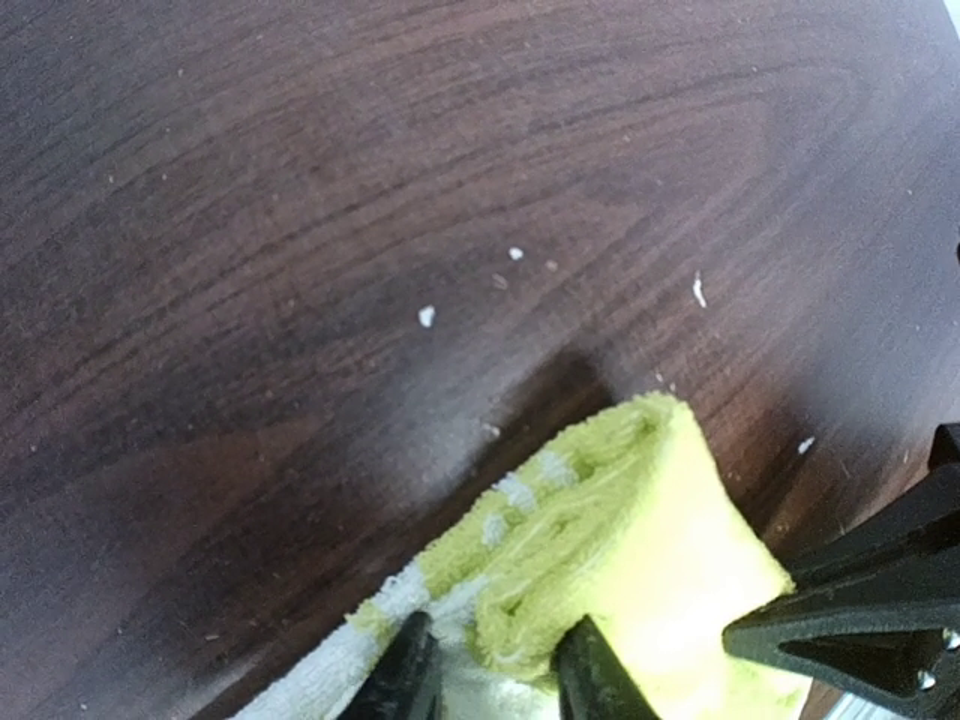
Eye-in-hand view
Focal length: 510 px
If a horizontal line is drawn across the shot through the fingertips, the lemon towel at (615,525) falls above it.
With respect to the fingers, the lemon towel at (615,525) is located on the right.
